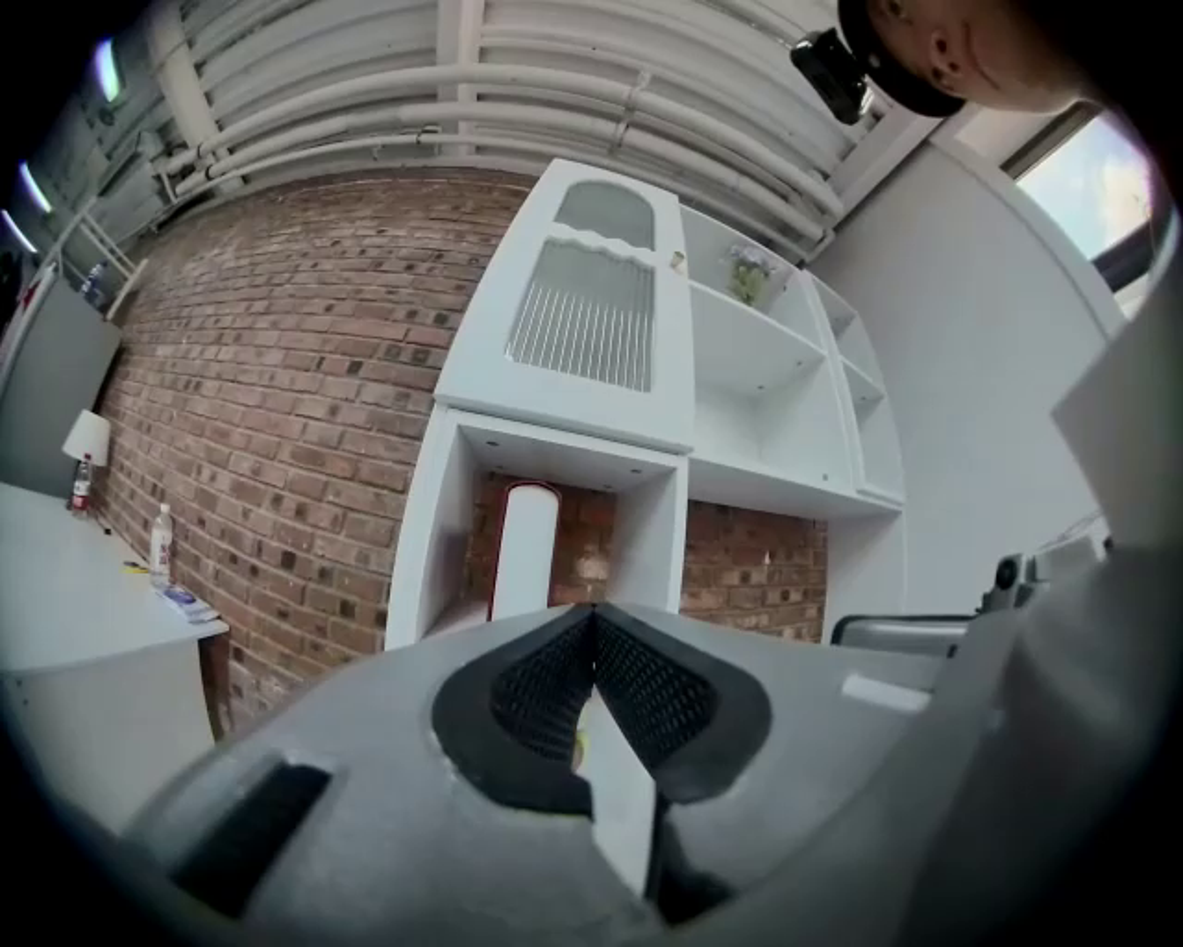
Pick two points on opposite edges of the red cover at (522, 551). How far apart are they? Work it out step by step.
Actual size ≈ 4.7 cm
Edge pixels: (498, 548), (551, 556)
Apparent size = sqrt((551 - 498)^2 + (556 - 548)^2) = 54 px
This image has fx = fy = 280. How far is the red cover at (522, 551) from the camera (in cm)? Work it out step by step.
Distance from the camera = focal length * actual size / apparent size = 280 * 4.7 / 54 = 24.4 cm
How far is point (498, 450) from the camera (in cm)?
35.5
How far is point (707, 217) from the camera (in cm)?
52.4
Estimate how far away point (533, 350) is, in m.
0.309
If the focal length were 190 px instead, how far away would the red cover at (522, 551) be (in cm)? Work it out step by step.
Distance from the camera = focal length * actual size / apparent size = 190 * 4.7 / 54 = 16.5 cm
